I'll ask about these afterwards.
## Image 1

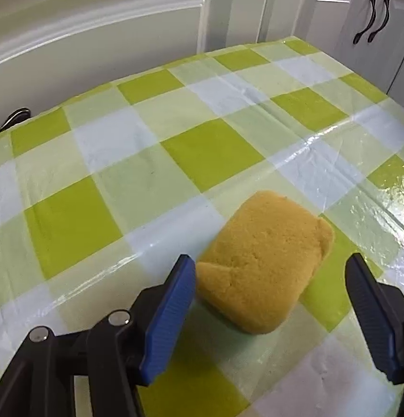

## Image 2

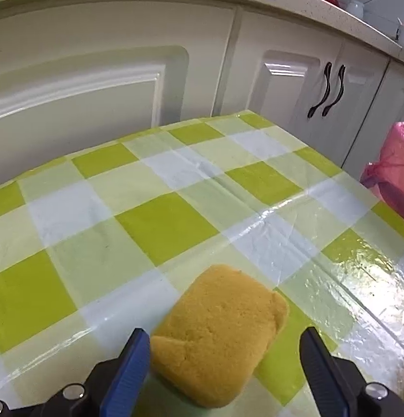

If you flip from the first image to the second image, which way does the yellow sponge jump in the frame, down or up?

down

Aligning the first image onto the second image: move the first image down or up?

down

